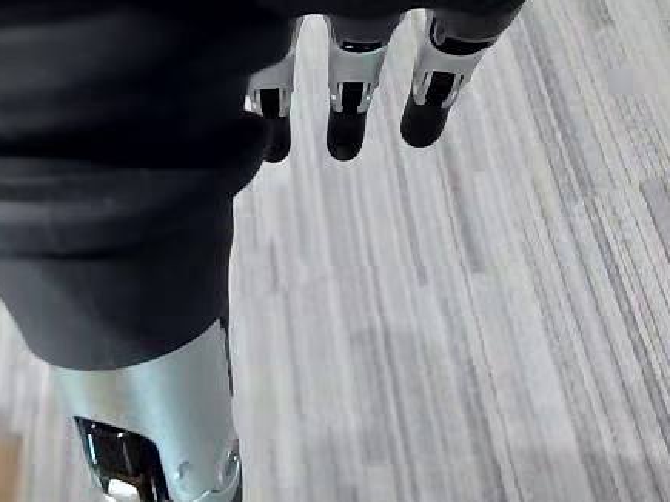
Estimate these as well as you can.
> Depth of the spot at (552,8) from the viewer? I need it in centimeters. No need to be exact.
67
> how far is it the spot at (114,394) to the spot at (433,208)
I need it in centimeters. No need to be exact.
66
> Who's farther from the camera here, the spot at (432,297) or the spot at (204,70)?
spot at (432,297)
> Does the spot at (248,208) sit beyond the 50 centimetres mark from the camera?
yes
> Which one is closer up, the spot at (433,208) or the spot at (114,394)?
spot at (114,394)
